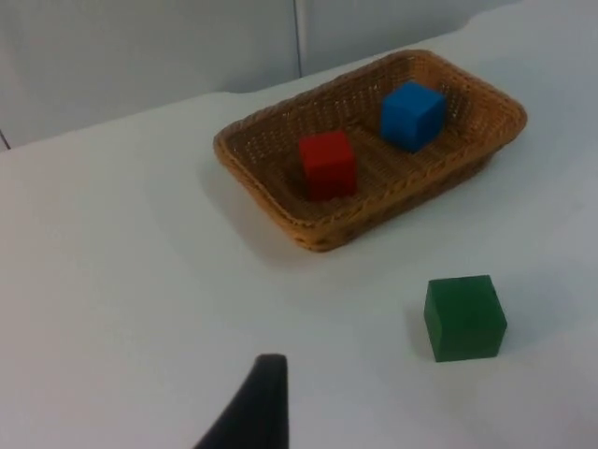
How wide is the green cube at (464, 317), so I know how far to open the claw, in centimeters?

About 6.5 cm across.

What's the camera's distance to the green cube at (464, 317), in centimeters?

The depth is 44.2 cm.

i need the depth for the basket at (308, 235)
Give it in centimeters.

The depth is 50.2 cm.

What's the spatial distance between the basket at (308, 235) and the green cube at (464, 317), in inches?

It's about 5.8 in.

